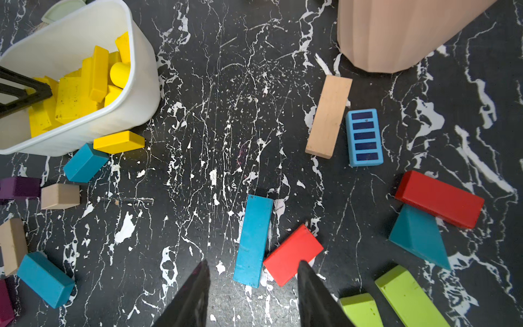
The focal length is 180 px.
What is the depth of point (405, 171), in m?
0.197
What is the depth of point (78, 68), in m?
0.299
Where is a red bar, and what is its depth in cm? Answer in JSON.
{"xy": [440, 198], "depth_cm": 17.4}
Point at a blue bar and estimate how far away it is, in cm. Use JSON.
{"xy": [253, 240], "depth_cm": 20.3}
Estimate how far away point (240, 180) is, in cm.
23.3
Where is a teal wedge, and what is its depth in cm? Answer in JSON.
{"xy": [418, 238], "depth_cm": 16.2}
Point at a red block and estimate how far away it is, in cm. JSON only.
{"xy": [291, 254], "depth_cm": 19.4}
